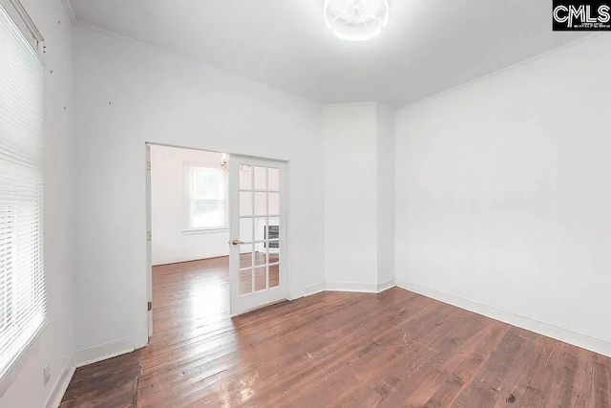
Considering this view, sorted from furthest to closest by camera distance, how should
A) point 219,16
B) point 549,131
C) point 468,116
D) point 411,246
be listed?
point 411,246 > point 468,116 > point 549,131 > point 219,16

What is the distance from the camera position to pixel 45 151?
1637 millimetres

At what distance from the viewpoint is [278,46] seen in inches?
101

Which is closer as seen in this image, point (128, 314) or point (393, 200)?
point (128, 314)

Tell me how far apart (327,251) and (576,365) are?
9.11 ft

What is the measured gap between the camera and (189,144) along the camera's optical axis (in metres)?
2.75

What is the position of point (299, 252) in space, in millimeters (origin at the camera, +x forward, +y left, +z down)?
(3719, 91, 712)

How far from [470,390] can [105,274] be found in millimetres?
3139

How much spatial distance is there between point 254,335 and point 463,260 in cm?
281

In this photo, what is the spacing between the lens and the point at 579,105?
2.45 meters

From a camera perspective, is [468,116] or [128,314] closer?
[128,314]

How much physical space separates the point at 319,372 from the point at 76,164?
2.70m

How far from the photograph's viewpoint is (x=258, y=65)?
2.90m

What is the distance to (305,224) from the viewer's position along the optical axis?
12.5ft

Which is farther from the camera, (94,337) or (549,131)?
(549,131)

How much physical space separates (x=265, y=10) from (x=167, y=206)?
5100 mm

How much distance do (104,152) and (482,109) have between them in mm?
4193

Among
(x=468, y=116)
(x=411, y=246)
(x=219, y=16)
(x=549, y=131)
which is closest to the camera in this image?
(x=219, y=16)

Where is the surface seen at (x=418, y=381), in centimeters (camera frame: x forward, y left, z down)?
(197, -88, 138)

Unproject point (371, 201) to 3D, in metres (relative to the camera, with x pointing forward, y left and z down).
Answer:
(3.90, -1.02, -0.04)

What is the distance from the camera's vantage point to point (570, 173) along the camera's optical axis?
250 centimetres

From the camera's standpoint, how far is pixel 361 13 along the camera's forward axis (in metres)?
1.97

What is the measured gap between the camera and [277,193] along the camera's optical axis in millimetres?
3611
